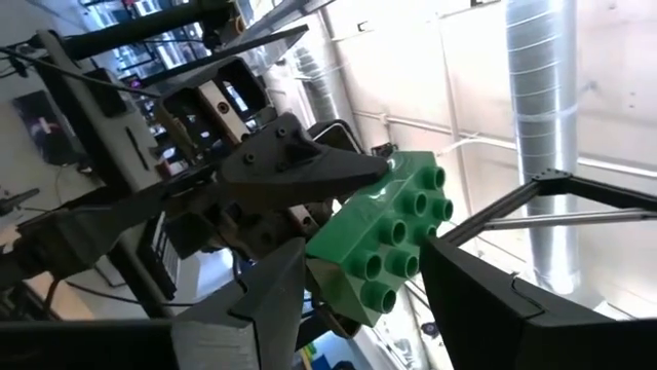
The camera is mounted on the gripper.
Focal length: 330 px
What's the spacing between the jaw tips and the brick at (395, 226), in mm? 15 mm
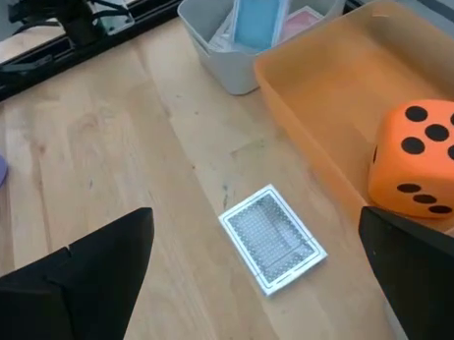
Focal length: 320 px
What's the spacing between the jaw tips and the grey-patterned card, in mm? 203 mm
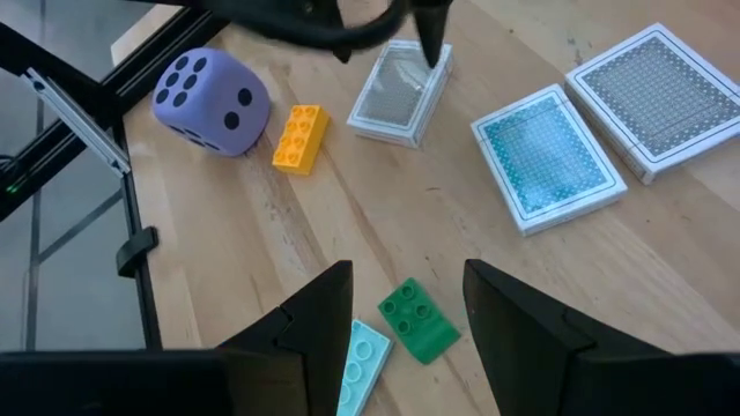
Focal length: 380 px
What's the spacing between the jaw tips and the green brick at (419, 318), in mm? 143 mm
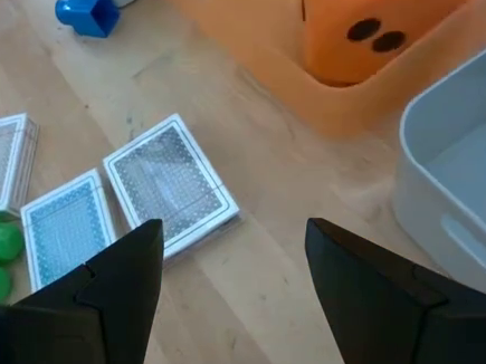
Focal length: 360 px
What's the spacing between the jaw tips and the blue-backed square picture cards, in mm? 173 mm
